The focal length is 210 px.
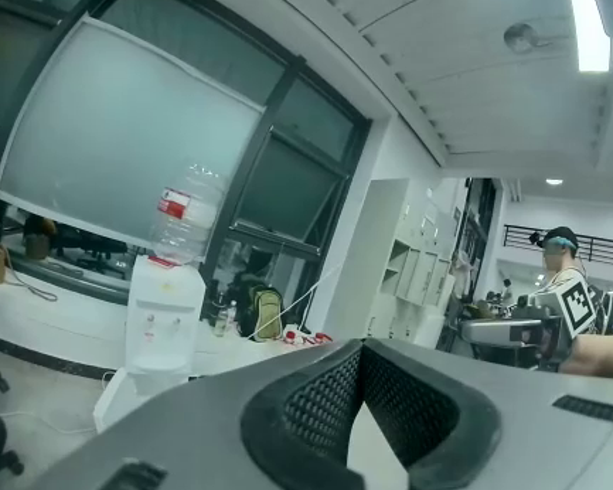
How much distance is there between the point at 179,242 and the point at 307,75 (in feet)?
5.66

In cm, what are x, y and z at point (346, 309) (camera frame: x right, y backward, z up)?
(29.8, -161.8, -50.8)

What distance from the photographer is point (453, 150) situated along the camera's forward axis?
215.1 cm

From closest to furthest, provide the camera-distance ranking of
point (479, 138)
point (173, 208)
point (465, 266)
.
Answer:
point (173, 208), point (479, 138), point (465, 266)

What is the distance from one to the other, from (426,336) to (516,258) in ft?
18.49

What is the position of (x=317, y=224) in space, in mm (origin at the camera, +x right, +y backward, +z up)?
(107, -2087, 201)

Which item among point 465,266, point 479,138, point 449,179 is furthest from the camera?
point 465,266

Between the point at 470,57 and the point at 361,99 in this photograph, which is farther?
the point at 361,99

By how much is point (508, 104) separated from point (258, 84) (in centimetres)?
214.0

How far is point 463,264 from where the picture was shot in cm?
288.8

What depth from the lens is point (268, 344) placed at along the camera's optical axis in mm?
1473

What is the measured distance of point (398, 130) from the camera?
6.054 feet

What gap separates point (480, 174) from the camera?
1.92 metres

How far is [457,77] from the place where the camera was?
3.908 ft

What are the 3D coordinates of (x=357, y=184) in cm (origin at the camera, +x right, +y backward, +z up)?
(45.8, -188.7, 56.1)

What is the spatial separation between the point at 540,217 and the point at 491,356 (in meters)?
7.79

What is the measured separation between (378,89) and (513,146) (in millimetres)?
1591

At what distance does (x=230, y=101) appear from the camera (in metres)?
1.40

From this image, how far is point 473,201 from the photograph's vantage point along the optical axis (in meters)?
3.86

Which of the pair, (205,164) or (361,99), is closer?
(205,164)

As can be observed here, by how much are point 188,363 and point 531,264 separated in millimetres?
7598

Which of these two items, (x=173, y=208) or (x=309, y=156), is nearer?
(x=173, y=208)

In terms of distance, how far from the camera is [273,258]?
1.99m
